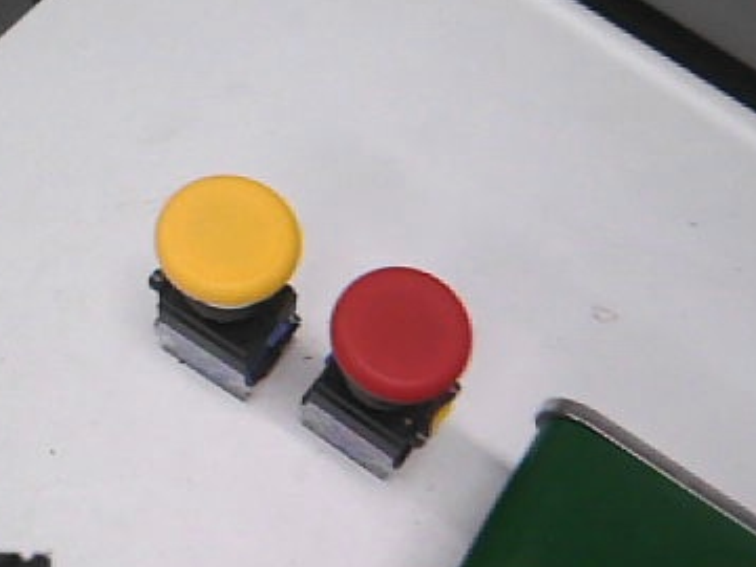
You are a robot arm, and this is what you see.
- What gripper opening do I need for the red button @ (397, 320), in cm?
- Somewhere near 3.6 cm.
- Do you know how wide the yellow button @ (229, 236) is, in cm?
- I'd estimate 3.7 cm.
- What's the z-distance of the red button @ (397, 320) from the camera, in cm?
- Roughly 26.8 cm.
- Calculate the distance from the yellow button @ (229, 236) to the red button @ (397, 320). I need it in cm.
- Close to 4.9 cm.
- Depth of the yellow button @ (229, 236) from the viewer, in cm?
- It's about 26.8 cm away.
